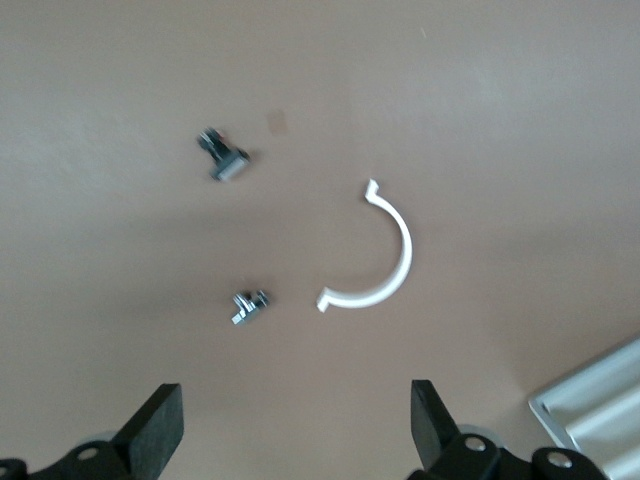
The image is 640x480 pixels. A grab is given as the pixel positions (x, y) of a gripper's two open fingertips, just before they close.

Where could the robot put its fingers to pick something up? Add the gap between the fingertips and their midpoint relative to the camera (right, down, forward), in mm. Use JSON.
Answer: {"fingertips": [[195, 130], [243, 176]], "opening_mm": 86, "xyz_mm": [-139, -122, 520]}

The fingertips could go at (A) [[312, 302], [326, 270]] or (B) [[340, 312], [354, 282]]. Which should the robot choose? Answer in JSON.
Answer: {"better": "B", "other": "slips"}

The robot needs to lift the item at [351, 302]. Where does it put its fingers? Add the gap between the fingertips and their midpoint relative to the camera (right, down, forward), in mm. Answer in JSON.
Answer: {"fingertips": [[389, 264], [410, 273]], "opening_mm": 32, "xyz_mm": [110, 35, 551]}

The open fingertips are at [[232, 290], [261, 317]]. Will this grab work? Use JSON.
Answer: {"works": true}

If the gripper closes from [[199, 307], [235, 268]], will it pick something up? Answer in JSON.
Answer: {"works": false, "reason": "misses"}

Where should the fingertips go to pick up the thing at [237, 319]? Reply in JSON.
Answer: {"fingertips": [[233, 290], [260, 318]]}

